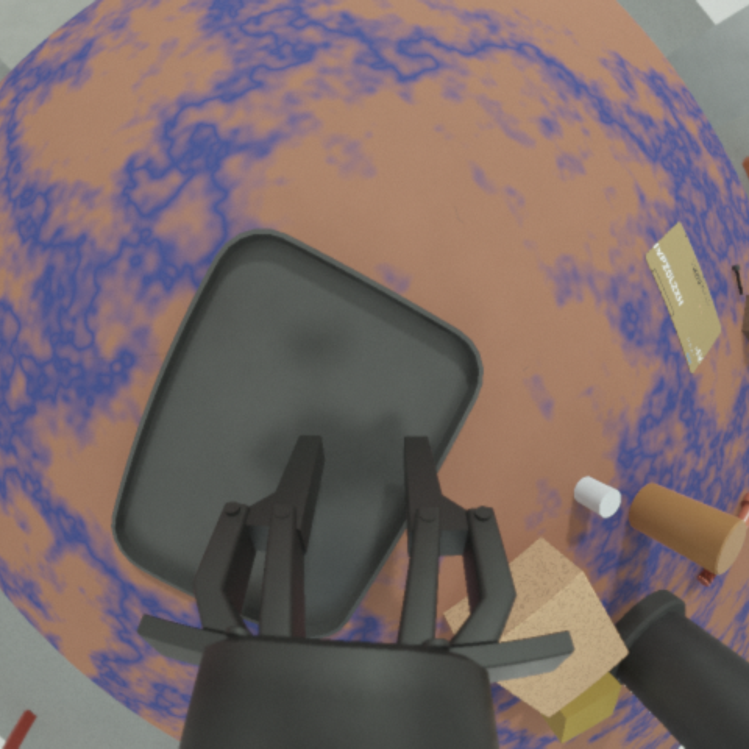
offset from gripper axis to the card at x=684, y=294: Right: 196 millimeters, then up: 46 millimeters
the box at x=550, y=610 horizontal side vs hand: Right
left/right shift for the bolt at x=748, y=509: Right: 327 millimeters
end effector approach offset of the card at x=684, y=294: 80 millimeters
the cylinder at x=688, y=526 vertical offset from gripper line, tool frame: Down: 50 millimeters
